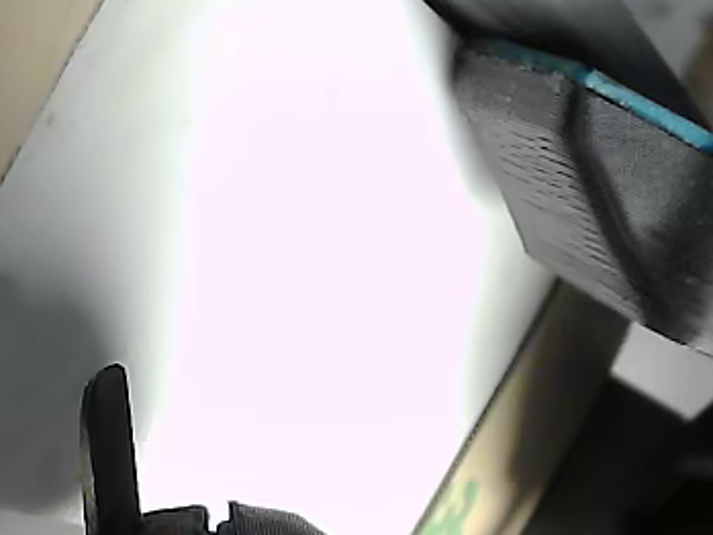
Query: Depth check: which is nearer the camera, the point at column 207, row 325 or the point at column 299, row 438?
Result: The point at column 207, row 325
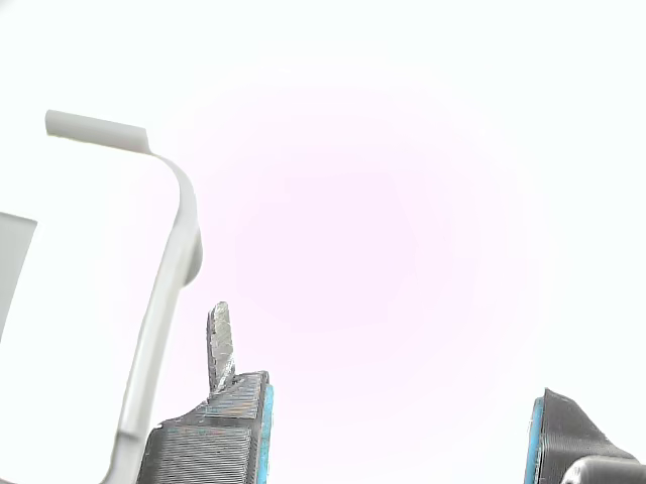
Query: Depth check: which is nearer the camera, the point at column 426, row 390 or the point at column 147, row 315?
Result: The point at column 147, row 315
